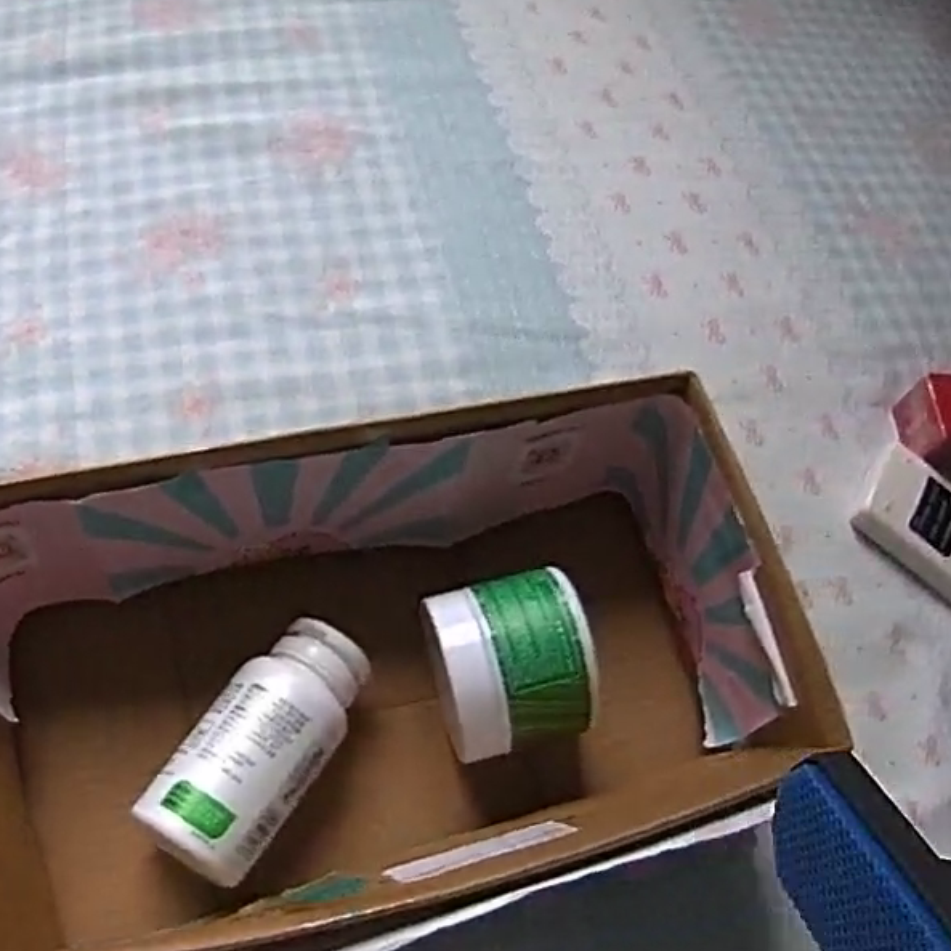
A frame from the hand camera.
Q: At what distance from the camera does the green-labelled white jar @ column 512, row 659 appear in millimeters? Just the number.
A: 346
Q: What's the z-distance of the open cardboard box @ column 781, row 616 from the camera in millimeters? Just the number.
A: 337
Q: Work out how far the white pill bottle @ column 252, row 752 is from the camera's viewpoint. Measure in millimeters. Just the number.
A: 339
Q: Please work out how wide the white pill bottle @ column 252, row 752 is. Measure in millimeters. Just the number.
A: 47
